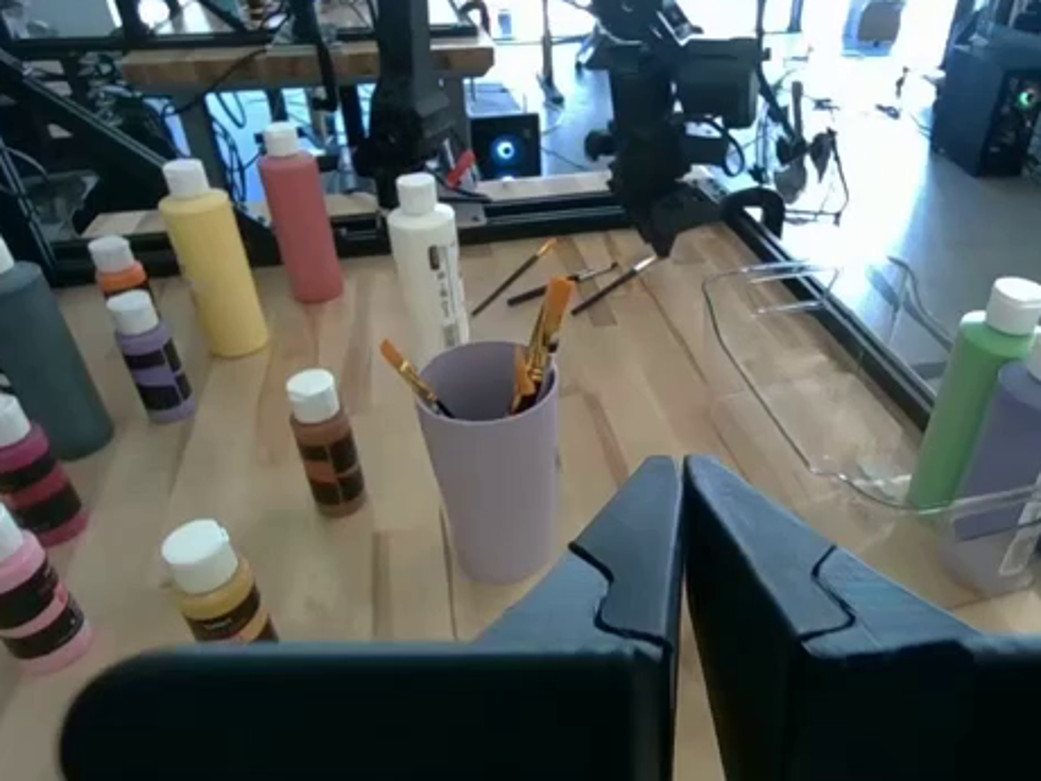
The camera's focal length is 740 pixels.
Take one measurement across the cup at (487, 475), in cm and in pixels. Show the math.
Physical size ≈ 14.1 cm
Endpoints: (487, 342), (487, 580)
Size in the image = 580 - 342 = 238 px
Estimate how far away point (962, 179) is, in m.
3.210
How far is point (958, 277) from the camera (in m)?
2.499
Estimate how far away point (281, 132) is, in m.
0.628
